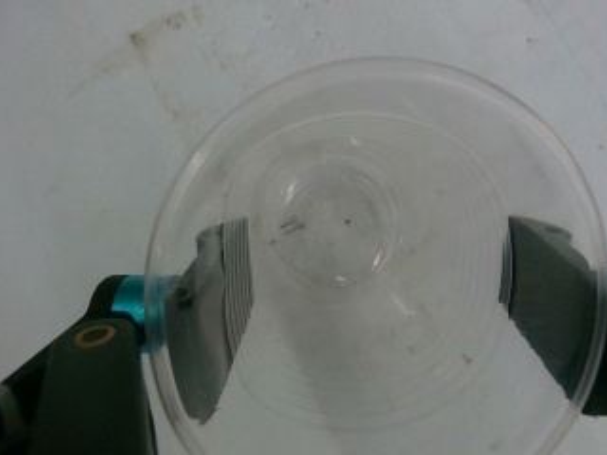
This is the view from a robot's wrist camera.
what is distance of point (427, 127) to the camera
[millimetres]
The depth is 159mm.
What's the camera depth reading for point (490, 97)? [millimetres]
161mm from the camera.
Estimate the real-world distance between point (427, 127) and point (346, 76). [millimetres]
About 39mm, straight-line.
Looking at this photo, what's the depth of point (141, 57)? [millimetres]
I'd say 169mm.
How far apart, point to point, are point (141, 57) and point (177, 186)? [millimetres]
Around 55mm.
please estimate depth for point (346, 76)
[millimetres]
Looks like 164mm.
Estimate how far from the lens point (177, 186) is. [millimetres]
161mm or so.
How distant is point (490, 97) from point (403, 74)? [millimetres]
They're about 37mm apart.
